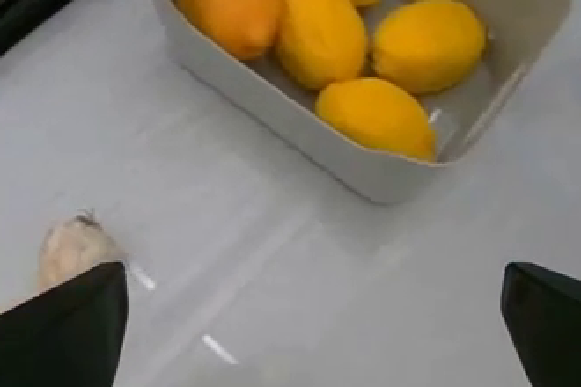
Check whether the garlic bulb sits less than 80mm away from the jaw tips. No.
